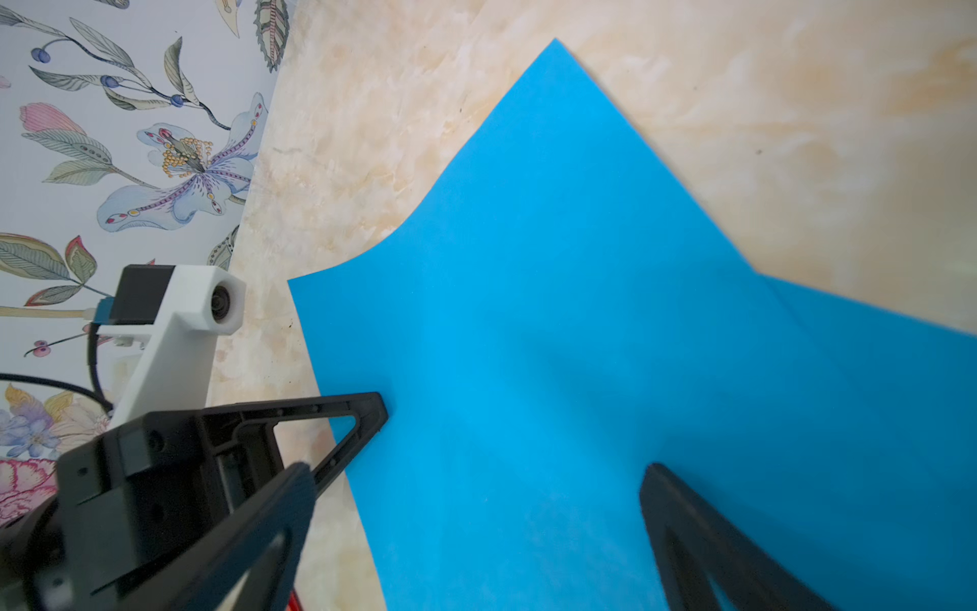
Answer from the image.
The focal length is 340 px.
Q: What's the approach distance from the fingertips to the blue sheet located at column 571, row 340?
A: 36 mm.
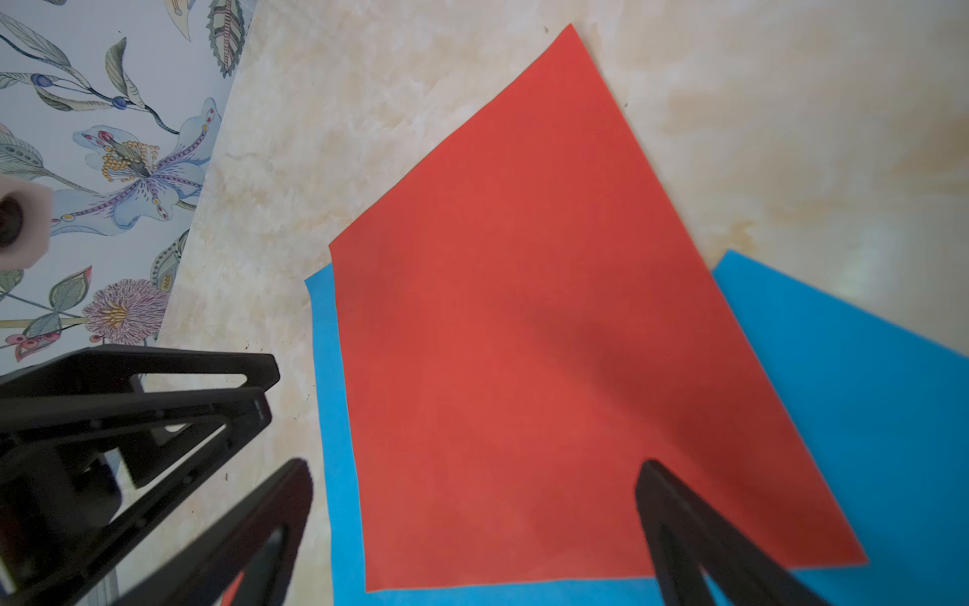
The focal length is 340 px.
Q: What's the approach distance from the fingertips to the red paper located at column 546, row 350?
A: 50 mm.
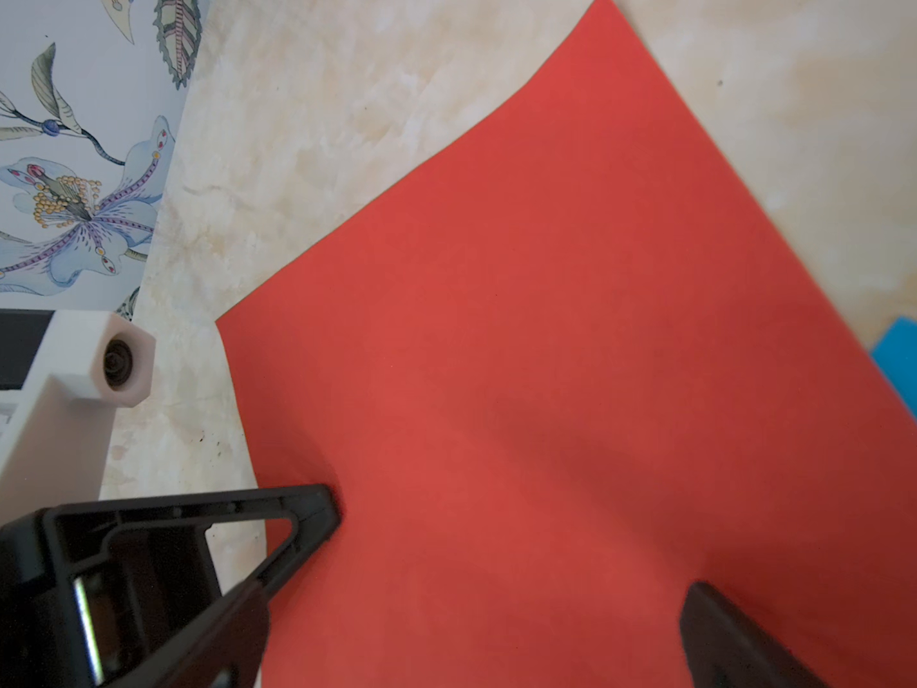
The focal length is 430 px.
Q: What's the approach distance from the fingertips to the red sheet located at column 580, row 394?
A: 37 mm.
